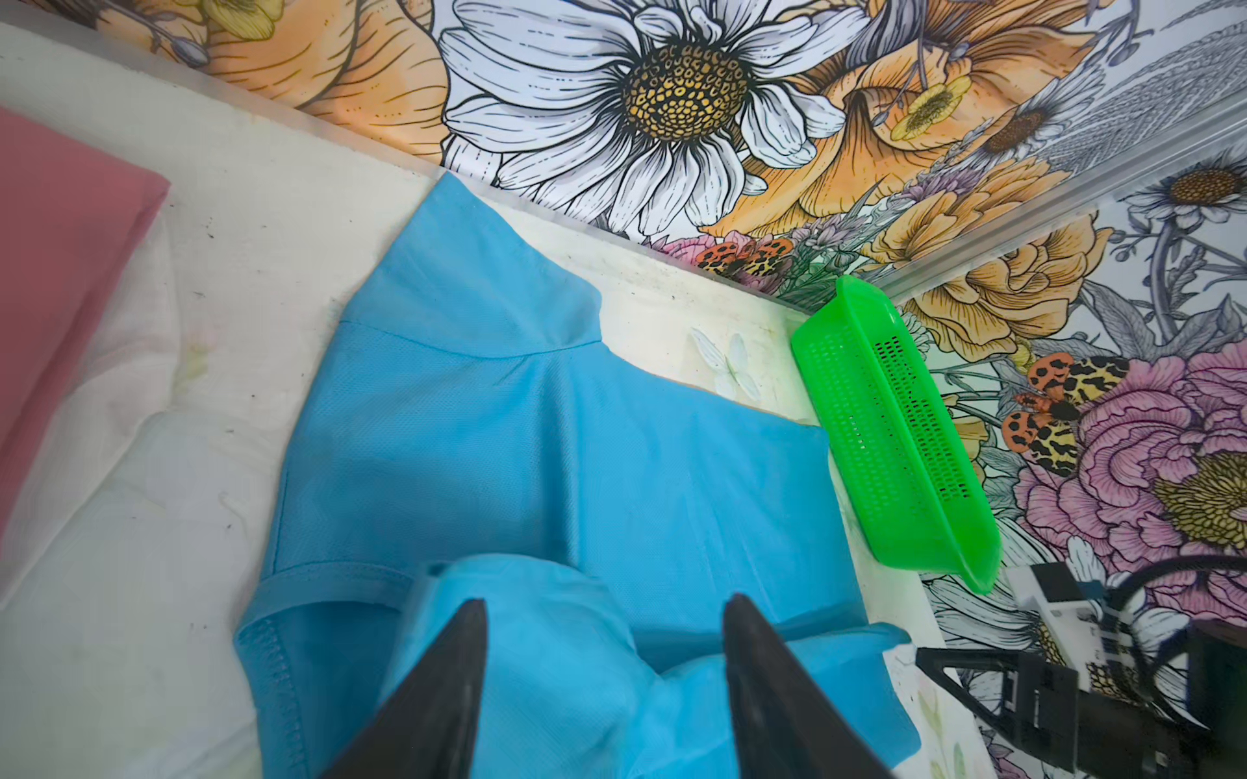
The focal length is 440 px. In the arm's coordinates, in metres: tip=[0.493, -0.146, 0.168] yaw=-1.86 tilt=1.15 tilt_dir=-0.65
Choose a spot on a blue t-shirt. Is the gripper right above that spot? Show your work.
Blue t-shirt: pixel (482, 436)
Where the gripper would land: (390, 651)
Gap right in the picture: about 0.026 m
Gap up in the picture: about 0.104 m
Picture right, in the arm's axes = (cos(yaw), sin(yaw)) = (cos(-1.86), sin(-1.86)) = (-0.285, -0.958)
Picture up, in the arm's axes = (-sin(yaw), cos(yaw)) = (0.958, -0.285)
Move = gap right * picture right + gap up * picture up = 0.026 * (-0.285, -0.958) + 0.104 * (0.958, -0.285) = (0.092, -0.055) m
New position = tip + move = (0.493, -0.146) + (0.092, -0.055) = (0.585, -0.201) m
Distance to move = sqrt(0.092^2 + (-0.055)^2) = 0.107 m
Lined up (within 0.02 m)? 0.107 >= 0.02, so no
